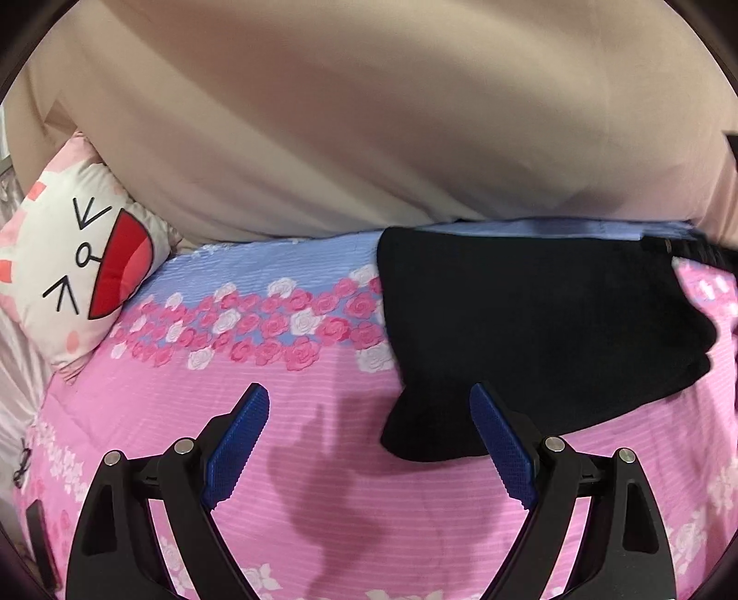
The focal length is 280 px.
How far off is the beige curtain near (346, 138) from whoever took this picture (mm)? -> Approximately 245 millimetres.
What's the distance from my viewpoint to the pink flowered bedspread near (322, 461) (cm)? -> Approximately 18.2 centimetres.
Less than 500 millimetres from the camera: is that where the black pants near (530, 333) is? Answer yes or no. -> Yes.
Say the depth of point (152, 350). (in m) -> Approximately 0.298 metres.
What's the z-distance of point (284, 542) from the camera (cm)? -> Approximately 13.9 centimetres.
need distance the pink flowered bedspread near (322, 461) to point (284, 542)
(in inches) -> Approximately 2.7 inches.
